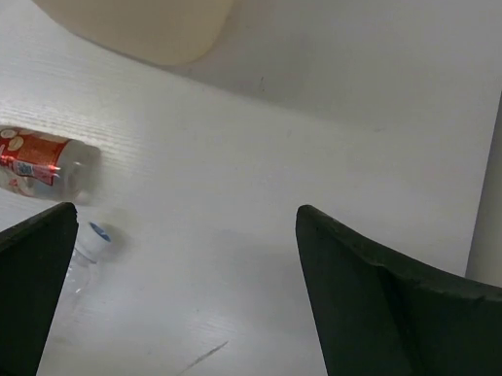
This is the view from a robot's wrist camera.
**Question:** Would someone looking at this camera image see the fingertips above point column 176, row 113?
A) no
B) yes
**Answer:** A) no

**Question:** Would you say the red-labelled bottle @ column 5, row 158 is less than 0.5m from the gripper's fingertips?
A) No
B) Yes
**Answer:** B) Yes

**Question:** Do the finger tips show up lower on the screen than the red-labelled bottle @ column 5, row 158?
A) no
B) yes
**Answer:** B) yes

